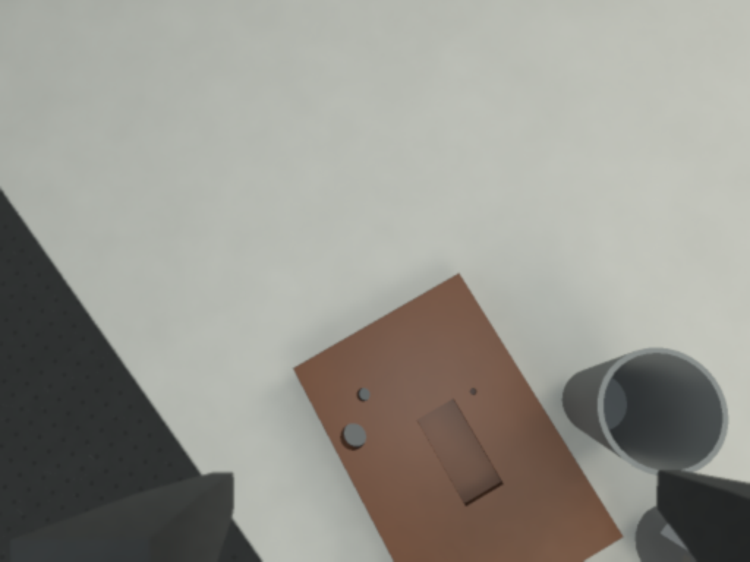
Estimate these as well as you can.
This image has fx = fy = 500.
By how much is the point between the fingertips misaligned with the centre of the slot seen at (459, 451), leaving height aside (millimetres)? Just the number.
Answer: 36
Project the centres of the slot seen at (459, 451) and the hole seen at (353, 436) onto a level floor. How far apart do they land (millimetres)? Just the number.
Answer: 75
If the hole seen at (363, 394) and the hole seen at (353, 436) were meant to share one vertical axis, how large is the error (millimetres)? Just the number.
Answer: 30
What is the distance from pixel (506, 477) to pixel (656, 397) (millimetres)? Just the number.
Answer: 113
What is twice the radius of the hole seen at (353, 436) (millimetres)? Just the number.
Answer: 18
